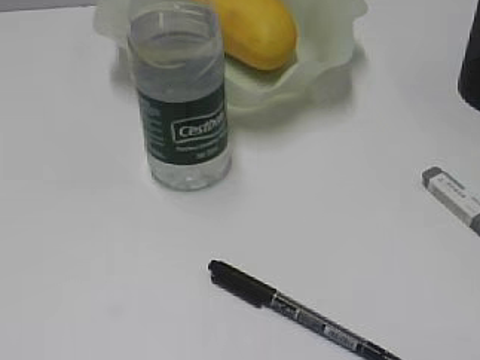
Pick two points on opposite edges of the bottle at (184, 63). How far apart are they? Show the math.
Physical size ≈ 5.8 cm
Opposite edges: (131, 69), (224, 59)
Apparent size = √((224 - 131)² + (69 - 59)²) = 94 px
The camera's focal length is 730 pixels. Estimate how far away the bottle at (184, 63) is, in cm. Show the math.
Depth = focal length · physical size / apparent size = 730 · 5.8 / 94 = 45.0 cm
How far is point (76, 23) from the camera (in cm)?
65.1
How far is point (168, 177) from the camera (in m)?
0.50
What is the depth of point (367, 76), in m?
0.61
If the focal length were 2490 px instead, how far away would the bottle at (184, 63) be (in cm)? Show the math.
Depth = focal length · physical size / apparent size = 2490 · 5.8 / 94 = 153.6 cm
